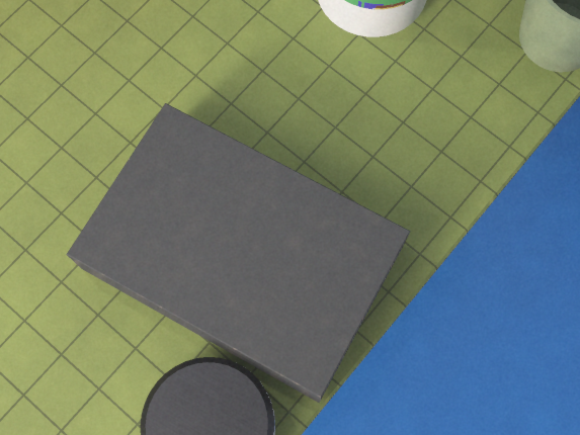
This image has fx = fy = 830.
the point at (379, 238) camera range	0.546 m
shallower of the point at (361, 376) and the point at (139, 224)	The point at (139, 224)
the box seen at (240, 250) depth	0.544 m
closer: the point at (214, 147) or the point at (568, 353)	The point at (214, 147)
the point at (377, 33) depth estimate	0.633 m
